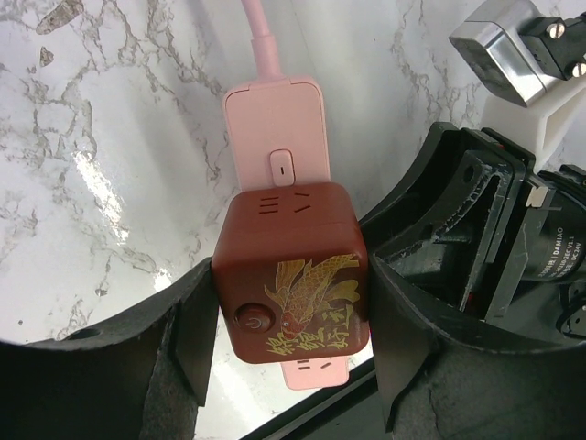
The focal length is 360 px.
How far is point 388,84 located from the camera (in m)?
0.237

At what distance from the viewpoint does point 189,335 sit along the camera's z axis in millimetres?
102

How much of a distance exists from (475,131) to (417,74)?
0.256 ft

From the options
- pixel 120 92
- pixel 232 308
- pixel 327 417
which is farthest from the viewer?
pixel 327 417

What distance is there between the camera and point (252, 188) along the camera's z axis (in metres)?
0.170

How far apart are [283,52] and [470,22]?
0.099 m

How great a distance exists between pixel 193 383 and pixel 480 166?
135mm

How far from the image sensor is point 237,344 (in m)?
0.139

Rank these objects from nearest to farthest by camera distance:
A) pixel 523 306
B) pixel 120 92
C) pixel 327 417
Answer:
pixel 120 92, pixel 327 417, pixel 523 306

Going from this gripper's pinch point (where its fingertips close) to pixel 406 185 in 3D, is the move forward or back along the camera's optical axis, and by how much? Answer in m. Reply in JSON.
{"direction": "forward", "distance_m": 0.060}

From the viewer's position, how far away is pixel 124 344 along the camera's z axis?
66 millimetres

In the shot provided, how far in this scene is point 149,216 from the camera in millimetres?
210

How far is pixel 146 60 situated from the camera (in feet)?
0.612

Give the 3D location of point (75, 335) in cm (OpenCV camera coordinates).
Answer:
(-4.6, 2.4, 7.4)

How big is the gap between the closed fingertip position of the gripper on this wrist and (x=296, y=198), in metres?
0.029

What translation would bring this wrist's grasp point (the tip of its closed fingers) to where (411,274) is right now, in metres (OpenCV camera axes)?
(0.059, 0.008, 0.032)

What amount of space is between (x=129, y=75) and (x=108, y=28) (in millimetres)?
23

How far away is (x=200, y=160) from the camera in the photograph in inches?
8.30

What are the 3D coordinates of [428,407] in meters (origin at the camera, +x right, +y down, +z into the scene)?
(0.029, 0.042, 0.080)

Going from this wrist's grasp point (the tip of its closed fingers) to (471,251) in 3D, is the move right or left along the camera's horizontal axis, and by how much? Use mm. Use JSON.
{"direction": "right", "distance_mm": 83}

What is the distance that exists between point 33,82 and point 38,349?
18.3 centimetres

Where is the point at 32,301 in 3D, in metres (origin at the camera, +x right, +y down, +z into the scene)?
(-0.151, 0.045, 0.202)

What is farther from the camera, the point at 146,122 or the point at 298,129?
the point at 146,122

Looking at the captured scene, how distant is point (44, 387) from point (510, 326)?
0.401 meters

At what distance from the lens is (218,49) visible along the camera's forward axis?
0.197 metres

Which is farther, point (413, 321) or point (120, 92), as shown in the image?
point (120, 92)
